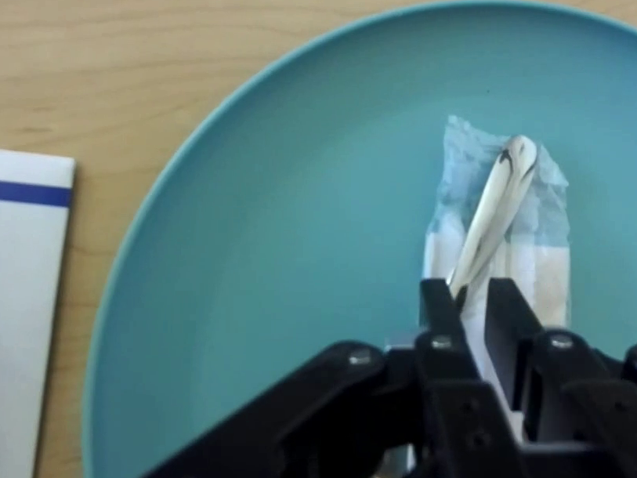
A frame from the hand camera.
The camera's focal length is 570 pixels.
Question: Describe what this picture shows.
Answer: A black gripper reaches over a white and clear packet on a round teal plate, which sits on a light wooden surface beside a white object with a blue stripe.

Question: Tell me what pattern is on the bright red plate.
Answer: The plate is plain teal, not red.

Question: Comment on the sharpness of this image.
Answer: The image is slightly soft, with fine details a little blurred.

Question: the depth at the light blue plate seen at (248, 252), in cm?
Answer: Approximately 18.8 cm.

